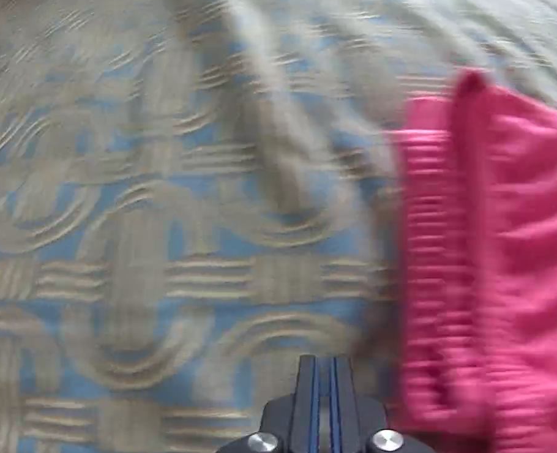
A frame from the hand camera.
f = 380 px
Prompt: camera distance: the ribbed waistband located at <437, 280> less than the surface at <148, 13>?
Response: yes

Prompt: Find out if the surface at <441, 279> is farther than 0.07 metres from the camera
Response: yes

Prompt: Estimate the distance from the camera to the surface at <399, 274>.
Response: 0.153 metres

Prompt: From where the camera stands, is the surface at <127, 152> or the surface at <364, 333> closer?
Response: the surface at <364, 333>

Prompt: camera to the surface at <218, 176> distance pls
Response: 0.173 metres

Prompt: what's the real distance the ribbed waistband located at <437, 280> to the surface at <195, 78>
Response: 0.170 metres

